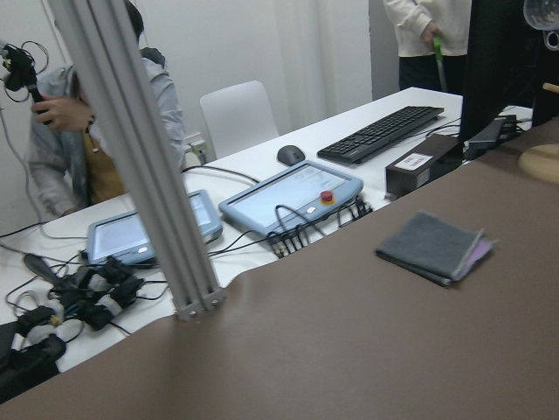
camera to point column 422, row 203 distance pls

0.712 meters

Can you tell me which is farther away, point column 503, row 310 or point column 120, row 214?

point column 120, row 214

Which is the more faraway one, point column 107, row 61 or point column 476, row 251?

point column 476, row 251

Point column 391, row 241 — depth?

0.614 meters

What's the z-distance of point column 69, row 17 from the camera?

0.357 meters

